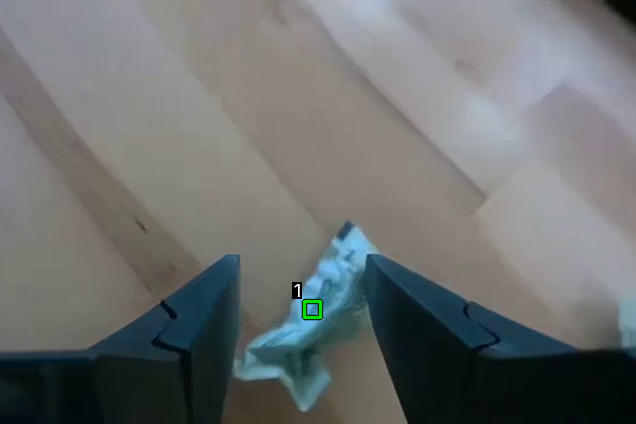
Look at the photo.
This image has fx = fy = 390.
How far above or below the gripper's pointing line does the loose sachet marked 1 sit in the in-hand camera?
0.4 cm down.
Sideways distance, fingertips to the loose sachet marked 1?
0.1 cm left.
